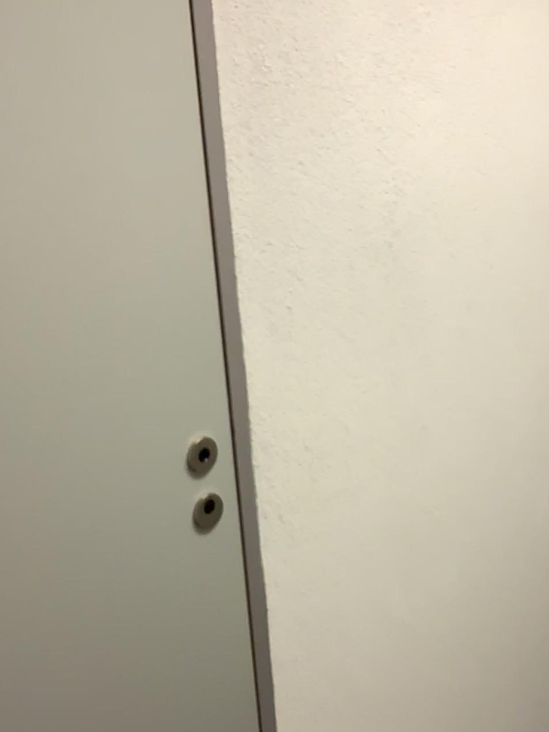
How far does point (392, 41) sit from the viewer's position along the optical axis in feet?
4.79

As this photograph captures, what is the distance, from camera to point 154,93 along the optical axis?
1160 mm

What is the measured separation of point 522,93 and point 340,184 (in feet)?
1.81

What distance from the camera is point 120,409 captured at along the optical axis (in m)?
1.18

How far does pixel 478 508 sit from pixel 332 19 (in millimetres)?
981

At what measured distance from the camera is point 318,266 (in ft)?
4.63

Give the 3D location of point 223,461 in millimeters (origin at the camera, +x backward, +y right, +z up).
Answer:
(-1320, -72, -135)

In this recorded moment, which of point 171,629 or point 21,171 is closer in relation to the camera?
point 21,171

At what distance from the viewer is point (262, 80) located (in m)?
1.28

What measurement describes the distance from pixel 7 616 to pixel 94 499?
0.56 ft

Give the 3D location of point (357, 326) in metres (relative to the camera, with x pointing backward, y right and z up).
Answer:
(-1.50, 0.13, 0.06)

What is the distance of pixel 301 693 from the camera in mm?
1519

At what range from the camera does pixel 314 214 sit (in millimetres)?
1388

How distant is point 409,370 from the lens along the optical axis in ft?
5.29

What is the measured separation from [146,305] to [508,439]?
3.24ft

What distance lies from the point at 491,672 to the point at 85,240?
1385 mm

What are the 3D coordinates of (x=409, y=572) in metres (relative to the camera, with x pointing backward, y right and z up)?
(-1.70, 0.25, -0.38)

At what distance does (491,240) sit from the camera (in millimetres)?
1748

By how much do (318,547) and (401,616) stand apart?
0.30 meters
